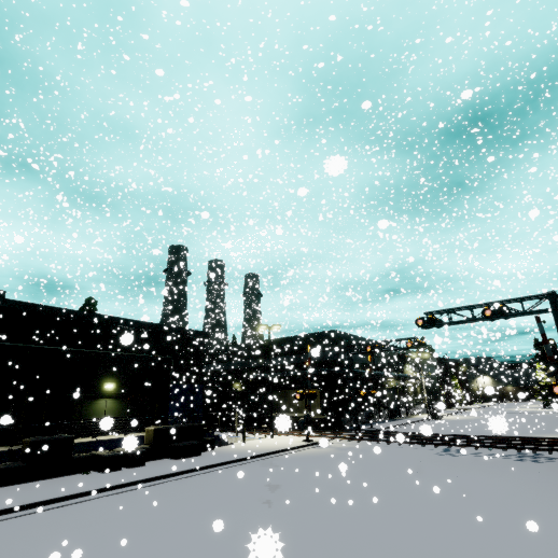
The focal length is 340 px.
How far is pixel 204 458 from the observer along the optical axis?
20.1 metres

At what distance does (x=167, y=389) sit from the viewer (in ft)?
79.3

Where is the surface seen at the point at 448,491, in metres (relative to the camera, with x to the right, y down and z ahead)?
(6.65, 8.50, 13.46)

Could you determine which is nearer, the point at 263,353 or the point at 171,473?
the point at 171,473

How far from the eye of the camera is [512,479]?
15166mm

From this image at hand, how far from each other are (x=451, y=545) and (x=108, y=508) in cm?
1111

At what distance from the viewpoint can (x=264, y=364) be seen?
46.1 metres

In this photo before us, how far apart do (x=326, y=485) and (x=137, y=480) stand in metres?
8.46

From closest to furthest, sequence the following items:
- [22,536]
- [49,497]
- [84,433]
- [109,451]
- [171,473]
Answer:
1. [22,536]
2. [49,497]
3. [171,473]
4. [109,451]
5. [84,433]

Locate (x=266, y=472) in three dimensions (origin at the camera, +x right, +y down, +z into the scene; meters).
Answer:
(-0.68, 10.14, 17.34)

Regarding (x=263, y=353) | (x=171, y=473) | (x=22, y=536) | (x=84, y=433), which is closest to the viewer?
(x=22, y=536)

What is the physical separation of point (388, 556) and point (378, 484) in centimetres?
724

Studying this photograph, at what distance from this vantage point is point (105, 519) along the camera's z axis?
35.1 feet

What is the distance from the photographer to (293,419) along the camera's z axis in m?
35.9

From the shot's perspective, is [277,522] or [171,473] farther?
[171,473]

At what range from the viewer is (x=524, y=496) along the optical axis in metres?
12.8

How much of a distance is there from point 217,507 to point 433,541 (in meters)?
7.01

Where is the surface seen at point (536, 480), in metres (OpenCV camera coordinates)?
(11.11, 8.86, 14.94)

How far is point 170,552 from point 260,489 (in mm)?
6385

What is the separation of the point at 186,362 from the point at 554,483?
30525 mm

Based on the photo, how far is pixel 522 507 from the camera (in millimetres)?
11478

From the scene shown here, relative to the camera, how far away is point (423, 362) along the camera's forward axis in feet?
222
